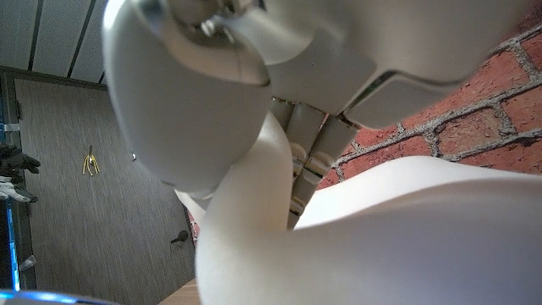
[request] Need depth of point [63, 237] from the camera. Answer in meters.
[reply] 1.25
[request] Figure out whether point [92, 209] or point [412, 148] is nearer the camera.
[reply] point [412, 148]
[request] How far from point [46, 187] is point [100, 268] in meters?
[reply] 0.63
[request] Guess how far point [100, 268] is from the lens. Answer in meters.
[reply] 1.31
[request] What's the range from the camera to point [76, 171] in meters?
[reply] 1.43
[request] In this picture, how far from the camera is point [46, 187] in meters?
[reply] 1.29
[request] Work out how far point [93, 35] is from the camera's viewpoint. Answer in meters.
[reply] 1.38
